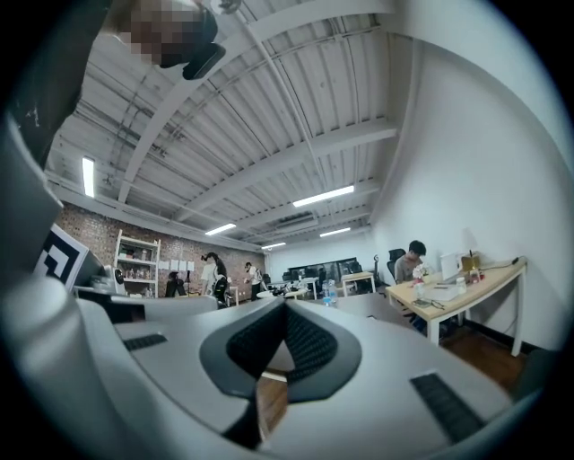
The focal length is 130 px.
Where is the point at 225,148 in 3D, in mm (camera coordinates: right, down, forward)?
(-1013, -1333, 1915)

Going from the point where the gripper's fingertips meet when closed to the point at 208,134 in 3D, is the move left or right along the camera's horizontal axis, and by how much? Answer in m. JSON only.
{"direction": "left", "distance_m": 1.164}

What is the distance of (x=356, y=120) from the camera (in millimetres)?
1616

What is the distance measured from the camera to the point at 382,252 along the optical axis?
4.289 meters

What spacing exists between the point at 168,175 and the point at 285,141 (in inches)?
94.95

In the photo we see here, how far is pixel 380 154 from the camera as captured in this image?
2.289 meters

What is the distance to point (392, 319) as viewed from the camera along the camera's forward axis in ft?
1.878

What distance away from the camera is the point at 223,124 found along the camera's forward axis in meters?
1.517

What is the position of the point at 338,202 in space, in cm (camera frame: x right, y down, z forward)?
(169.0, -90.4, 426.4)

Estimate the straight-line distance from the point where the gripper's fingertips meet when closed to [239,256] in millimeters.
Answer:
6322

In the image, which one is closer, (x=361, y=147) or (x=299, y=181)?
(x=361, y=147)

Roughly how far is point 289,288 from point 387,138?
3.261 meters

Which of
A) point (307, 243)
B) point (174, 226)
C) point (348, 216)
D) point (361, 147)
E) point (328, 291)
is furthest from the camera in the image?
point (307, 243)

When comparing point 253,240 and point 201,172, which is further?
point 253,240

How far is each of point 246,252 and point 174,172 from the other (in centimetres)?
478.9

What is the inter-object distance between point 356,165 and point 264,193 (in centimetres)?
224.3

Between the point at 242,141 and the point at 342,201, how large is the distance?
348.2 centimetres

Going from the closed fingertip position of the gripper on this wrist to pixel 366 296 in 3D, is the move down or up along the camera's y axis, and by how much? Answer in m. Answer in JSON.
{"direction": "down", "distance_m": 0.625}

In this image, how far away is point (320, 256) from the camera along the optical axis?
17.888 ft

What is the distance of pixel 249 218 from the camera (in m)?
4.370

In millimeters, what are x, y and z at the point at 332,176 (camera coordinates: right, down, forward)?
(1039, -1236, 2928)

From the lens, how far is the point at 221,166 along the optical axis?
226.7cm

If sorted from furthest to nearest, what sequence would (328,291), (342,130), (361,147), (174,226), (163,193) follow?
(174,226) → (163,193) → (361,147) → (342,130) → (328,291)

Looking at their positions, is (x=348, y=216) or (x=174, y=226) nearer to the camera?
(x=174, y=226)

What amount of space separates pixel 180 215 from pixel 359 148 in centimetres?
460.6

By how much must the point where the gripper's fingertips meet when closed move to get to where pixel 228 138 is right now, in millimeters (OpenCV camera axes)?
(-900, -1453, 1648)

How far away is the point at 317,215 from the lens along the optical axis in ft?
16.355
